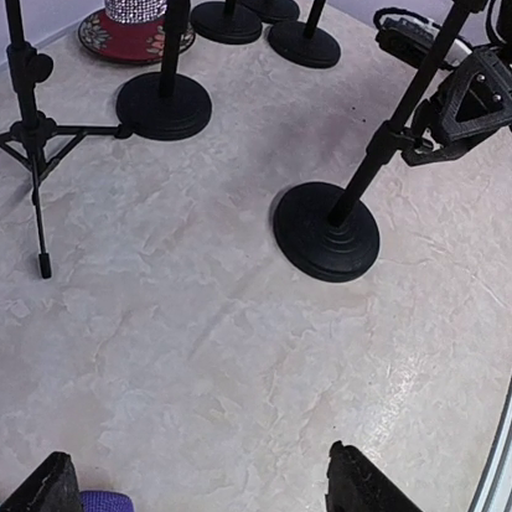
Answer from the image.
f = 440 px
Question: Want the tripod near 30,67 closer to the image centre? Push it from which side, right or left?
Answer: Left

Question: To find the tripod near 30,67 in a copy of this photo flipped top-to-bottom, should you look on the left or right?
Answer: Left

